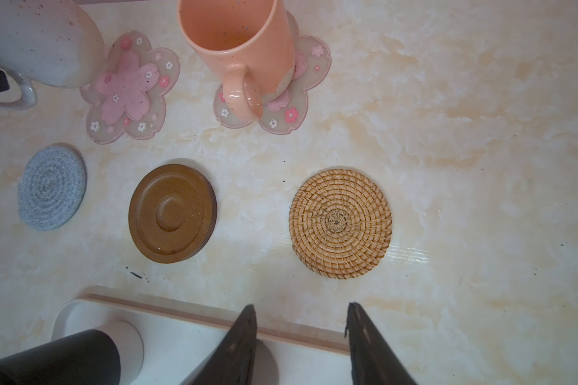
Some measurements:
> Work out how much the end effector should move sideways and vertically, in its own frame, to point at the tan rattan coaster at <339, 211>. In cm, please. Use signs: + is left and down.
(-4.3, 3.8)
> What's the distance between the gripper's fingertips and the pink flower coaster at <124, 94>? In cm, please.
36.5
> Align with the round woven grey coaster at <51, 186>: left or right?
left
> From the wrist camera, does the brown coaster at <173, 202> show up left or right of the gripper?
left
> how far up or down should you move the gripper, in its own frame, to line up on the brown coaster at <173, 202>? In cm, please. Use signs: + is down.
4.5
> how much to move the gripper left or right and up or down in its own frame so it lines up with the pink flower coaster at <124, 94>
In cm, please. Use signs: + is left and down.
(23.9, -6.0)
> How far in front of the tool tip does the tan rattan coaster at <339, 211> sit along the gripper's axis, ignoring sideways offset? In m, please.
0.140
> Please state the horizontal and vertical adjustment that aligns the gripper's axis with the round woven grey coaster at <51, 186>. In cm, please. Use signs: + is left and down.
(33.2, 4.4)
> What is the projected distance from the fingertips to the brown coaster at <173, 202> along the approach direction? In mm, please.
173
